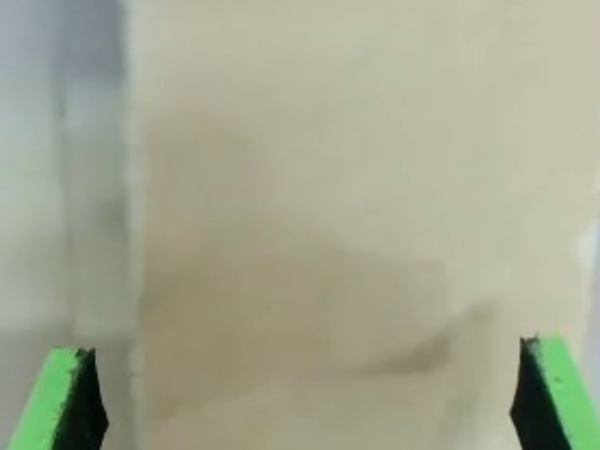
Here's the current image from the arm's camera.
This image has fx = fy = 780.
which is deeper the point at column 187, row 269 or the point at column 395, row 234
point at column 395, row 234

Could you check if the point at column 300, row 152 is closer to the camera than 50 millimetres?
no

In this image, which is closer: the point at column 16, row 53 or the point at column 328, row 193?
point at column 328, row 193

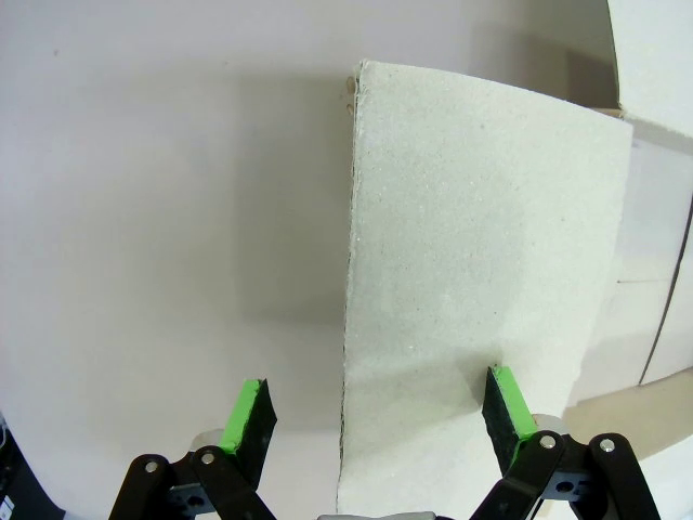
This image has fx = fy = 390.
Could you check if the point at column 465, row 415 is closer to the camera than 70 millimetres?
no

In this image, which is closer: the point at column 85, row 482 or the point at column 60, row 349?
point at column 60, row 349

